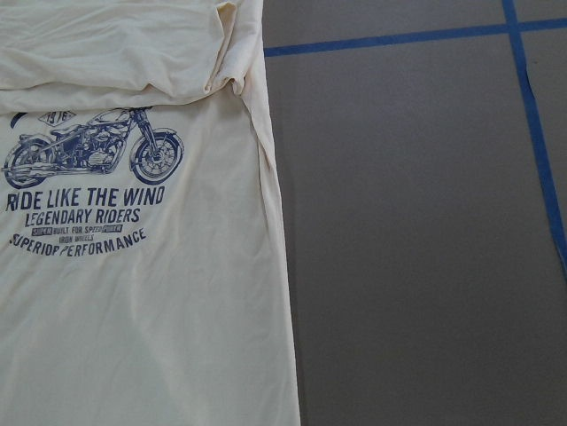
Query: Quick one: depth of the surface at (431,345) in cm?
Result: around 30.1cm
Query: How much extra depth does the surface at (179,15) have over the surface at (415,162) in cm?
Result: around 6.9cm
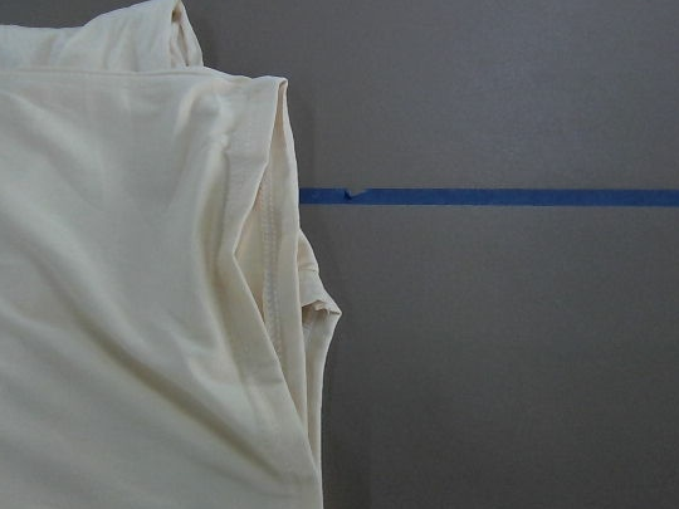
Query: Quick one: depth of the surface at (132,141) in cm?
Result: around 33.7cm
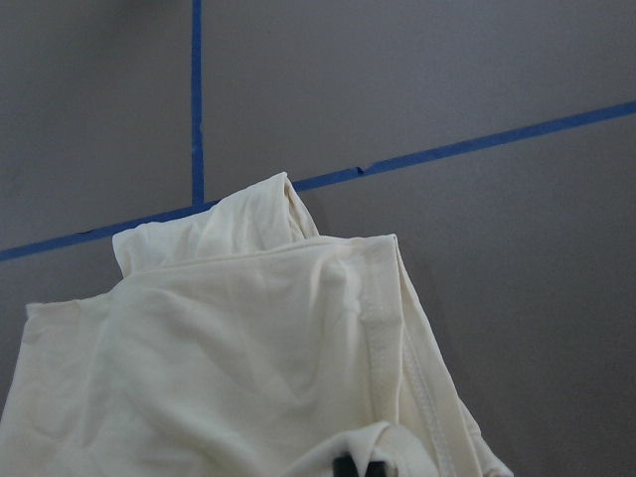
Query: Quick one: depth of the surface at (224,42) in cm?
Result: around 44.7cm
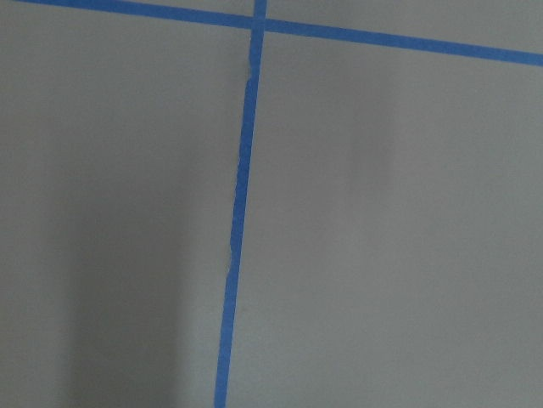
Query: Quick one: depth of the surface at (82,217) in cm?
Result: around 31.1cm
